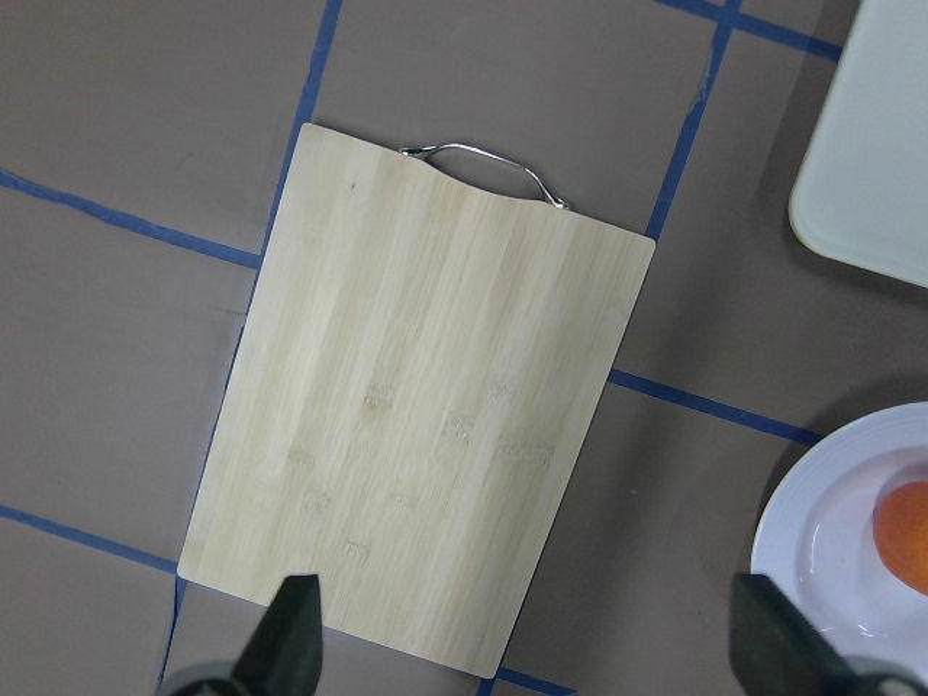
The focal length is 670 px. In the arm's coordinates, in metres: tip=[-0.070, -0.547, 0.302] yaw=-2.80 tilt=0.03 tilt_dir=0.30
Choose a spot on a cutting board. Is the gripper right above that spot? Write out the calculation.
Cutting board: at (437, 325)
Going straight down, the gripper lands at: (503, 385)
Gap right in the image ≈ -0.043 m
Gap up in the image ≈ 0.042 m
Image right, in the arm's axes = (cos(yaw), sin(yaw)) = (cos(-2.80), sin(-2.80)) = (-0.942, -0.335)
Image up, in the arm's axes = (-sin(yaw), cos(yaw)) = (0.335, -0.942)
Move = gap right · image right + gap up · image up = -0.043 · (-0.942, -0.335) + 0.042 · (0.335, -0.942) = (0.055, -0.025) m
Target = tip + move = (-0.070, -0.547) + (0.055, -0.025) = (-0.015, -0.572) m
Distance to move = √(0.055² + (-0.025)²) = 0.060 m
Lined up (within 0.02 m)? 0.060 ≥ 0.02, so no
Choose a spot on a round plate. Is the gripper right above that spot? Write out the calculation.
Round plate: at (814, 543)
Going straight down, the gripper lands at: (503, 385)
Gap right in the image ≈ 0.211 m
Gap up in the image ≈ -0.112 m
Image right, in the arm's axes = (cos(yaw), sin(yaw)) = (cos(-2.80), sin(-2.80)) = (-0.942, -0.335)
Image up, in the arm's axes = (-sin(yaw), cos(yaw)) = (0.335, -0.942)
Move = gap right · image right + gap up · image up = 0.211 · (-0.942, -0.335) + (-0.112) · (0.335, -0.942) = (-0.236, 0.035) m
Target = tip + move = (-0.070, -0.547) + (-0.236, 0.035) = (-0.306, -0.512) m
Distance to move = √((-0.236)² + 0.035²) = 0.239 m
Lined up (within 0.02 m)? 0.239 ≥ 0.02, so no
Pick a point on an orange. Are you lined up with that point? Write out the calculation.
Orange: at (901, 518)
Going straight down, the gripper lands at: (503, 385)
Gap right in the image ≈ 0.248 m
Gap up in the image ≈ -0.082 m
Image right, in the arm's axes = (cos(yaw), sin(yaw)) = (cos(-2.80), sin(-2.80)) = (-0.942, -0.335)
Image up, in the arm's axes = (-sin(yaw), cos(yaw)) = (0.335, -0.942)
Move = gap right · image right + gap up · image up = 0.248 · (-0.942, -0.335) + (-0.082) · (0.335, -0.942) = (-0.261, -0.006) m
Target = tip + move = (-0.070, -0.547) + (-0.261, -0.006) = (-0.331, -0.553) m
Distance to move = √((-0.261)² + (-0.006)²) = 0.261 m
Lined up (within 0.02 m)? 0.261 ≥ 0.02, so no
